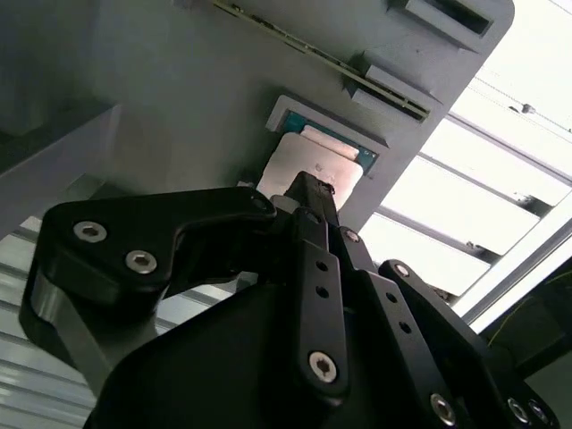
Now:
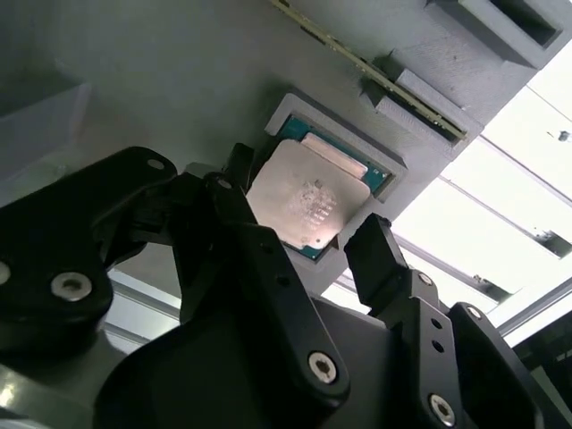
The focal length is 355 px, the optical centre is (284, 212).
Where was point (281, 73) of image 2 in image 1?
[274, 79]
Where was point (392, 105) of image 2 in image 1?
[366, 96]
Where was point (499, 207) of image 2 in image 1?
[478, 176]
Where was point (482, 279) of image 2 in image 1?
[474, 245]
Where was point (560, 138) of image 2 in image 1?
[523, 111]
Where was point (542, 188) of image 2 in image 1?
[513, 155]
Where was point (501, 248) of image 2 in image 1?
[486, 214]
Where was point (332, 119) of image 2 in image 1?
[319, 112]
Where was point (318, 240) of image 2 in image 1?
hidden
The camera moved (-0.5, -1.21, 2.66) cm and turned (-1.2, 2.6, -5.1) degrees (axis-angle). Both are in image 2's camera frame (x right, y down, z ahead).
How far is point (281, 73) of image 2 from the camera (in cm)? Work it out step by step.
Same point in image 1: (274, 79)
Lens distortion: small
Corrected for the turn = (274, 79) rotated by (1.2, -2.6, 5.1) degrees = (270, 69)
Parallax in x = 270 - 281 = -11 px
Pixels from centre = 270 - 284 = -14 px
Depth = (focal length × move right - pixels from centre × move ahead) / parallax = (355 × (-0.5) - (-14) × 2.66) / (-11) = (-177.5 - (-37.24)) / (-11) = -140.26 / (-11) = 12.8 cm
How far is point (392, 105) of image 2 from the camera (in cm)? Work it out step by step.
Same point in image 1: (366, 96)
Lens distortion: small
Corrected for the turn = (366, 96) rotated by (1.2, -2.6, 5.1) degrees = (360, 96)
Parallax in x = 360 - 392 = -32 px
Pixels from centre = 360 - 284 = 76 px
Depth = (focal length × move right - pixels from centre × move ahead) / parallax = (355 × (-0.5) - 76 × 2.66) / (-32) = (-177.5 - 202.16) / (-32) = -379.66 / (-32) = 11.9 cm
